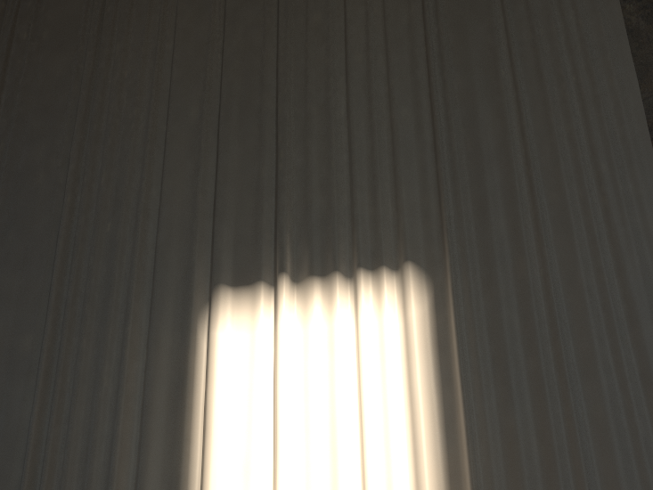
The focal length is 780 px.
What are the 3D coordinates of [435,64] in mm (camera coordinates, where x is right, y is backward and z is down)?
(954, -7265, -1579)

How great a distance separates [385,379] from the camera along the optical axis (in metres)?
5.84

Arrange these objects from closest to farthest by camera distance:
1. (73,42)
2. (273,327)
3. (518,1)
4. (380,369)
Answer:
1. (380,369)
2. (273,327)
3. (518,1)
4. (73,42)

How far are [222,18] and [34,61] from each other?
2.14 meters

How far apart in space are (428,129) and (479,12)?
50.9 inches

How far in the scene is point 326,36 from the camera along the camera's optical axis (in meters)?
7.73

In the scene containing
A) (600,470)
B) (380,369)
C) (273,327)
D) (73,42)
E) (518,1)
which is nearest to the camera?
(600,470)

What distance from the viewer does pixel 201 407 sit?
20.1 ft

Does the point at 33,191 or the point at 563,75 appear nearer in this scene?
the point at 563,75

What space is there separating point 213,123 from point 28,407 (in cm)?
312

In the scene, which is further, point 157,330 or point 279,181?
point 279,181

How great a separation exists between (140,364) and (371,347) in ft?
6.50

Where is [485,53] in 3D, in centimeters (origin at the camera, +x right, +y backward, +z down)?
(138, -718, -165)

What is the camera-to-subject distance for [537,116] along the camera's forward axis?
674cm

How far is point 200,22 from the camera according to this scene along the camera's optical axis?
27.1 feet

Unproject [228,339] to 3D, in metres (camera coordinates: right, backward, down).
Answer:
(-0.80, -6.31, 0.77)

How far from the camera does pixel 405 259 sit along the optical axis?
6292mm

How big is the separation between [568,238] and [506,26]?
219 centimetres

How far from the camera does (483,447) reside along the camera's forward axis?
543cm

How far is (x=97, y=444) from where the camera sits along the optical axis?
6077mm

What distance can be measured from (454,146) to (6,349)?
4.28 meters

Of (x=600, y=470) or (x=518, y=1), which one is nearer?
(x=600, y=470)

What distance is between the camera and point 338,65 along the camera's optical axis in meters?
7.55
